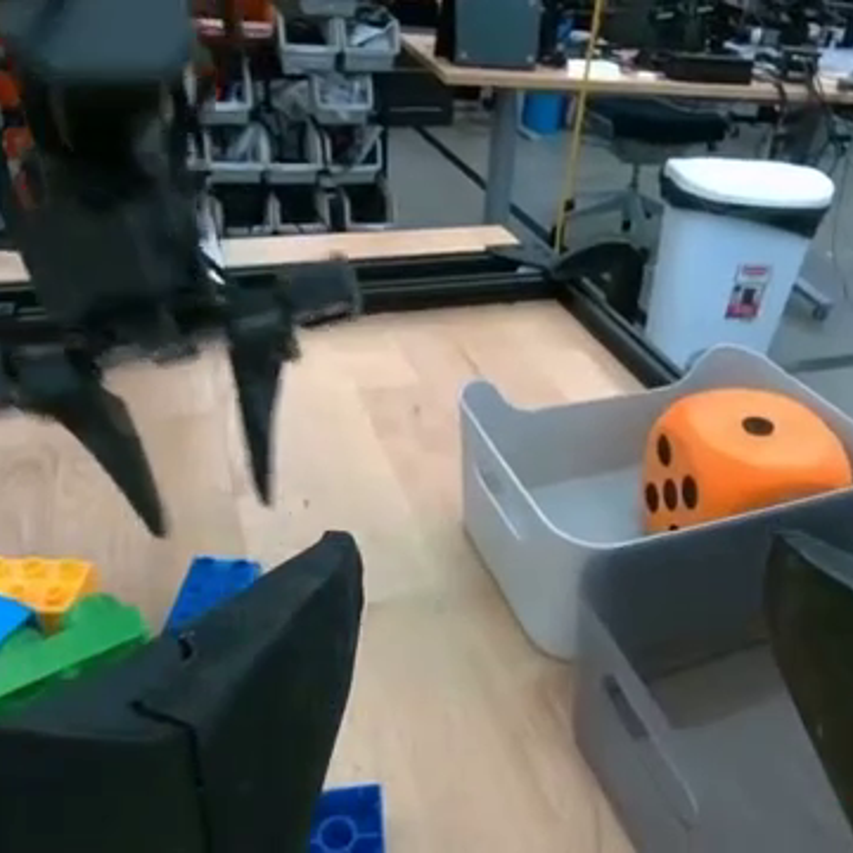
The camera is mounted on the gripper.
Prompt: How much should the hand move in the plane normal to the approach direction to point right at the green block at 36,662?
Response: left by 18.5 centimeters / down by 13.3 centimeters

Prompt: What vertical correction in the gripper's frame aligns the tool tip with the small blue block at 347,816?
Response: down by 16.5 centimeters

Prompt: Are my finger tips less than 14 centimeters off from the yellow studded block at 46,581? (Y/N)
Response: N

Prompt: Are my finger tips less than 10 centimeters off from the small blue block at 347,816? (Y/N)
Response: N

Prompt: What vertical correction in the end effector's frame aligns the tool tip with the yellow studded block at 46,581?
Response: down by 12.9 centimeters

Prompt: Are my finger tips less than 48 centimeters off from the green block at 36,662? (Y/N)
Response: Y

